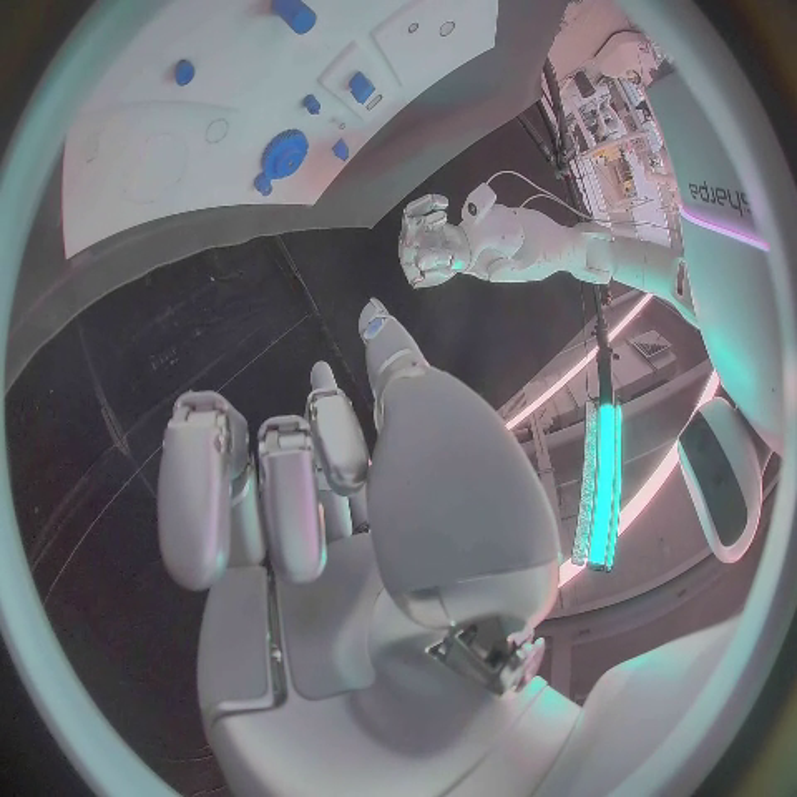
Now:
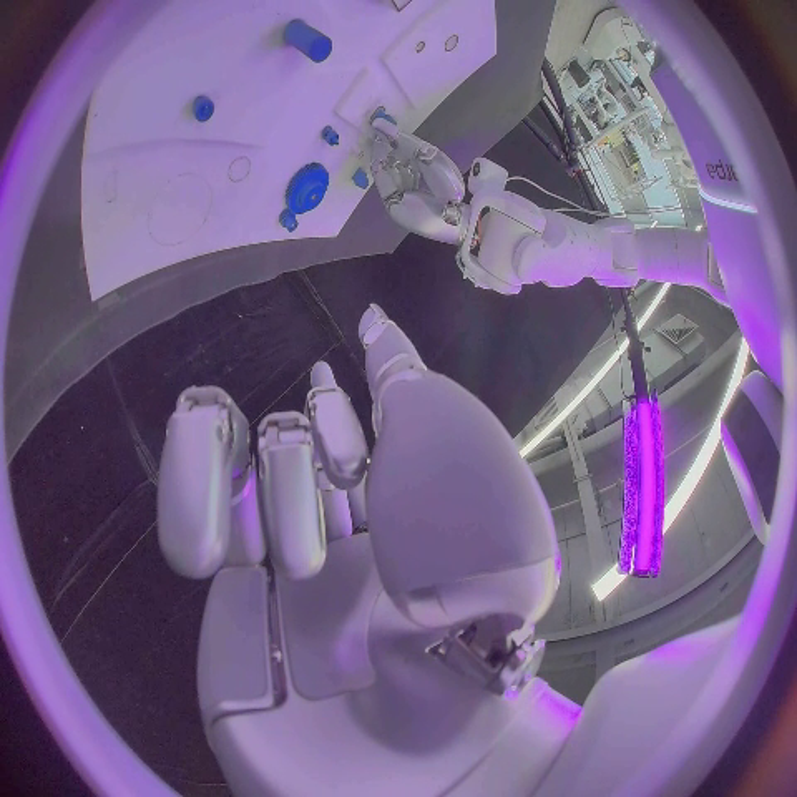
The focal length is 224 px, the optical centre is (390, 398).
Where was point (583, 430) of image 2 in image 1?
[549, 426]
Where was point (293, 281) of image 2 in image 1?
[267, 246]
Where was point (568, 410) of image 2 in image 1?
[536, 405]
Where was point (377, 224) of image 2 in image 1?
[357, 198]
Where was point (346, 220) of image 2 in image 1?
[324, 189]
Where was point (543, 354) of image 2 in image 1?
[515, 347]
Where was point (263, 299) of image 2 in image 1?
[237, 263]
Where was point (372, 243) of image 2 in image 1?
[351, 216]
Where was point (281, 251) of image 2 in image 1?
[255, 215]
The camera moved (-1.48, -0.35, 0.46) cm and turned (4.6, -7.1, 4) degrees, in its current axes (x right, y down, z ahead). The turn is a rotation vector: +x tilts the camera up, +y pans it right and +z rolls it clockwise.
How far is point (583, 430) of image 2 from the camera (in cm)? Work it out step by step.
Same point in image 1: (549, 426)
Lens distortion: too large to triangulate
Estimated depth ≈ 261.7 cm
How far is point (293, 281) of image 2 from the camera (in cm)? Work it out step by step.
Same point in image 1: (267, 246)
Lens distortion: too large to triangulate
Estimated depth ≈ 78.4 cm
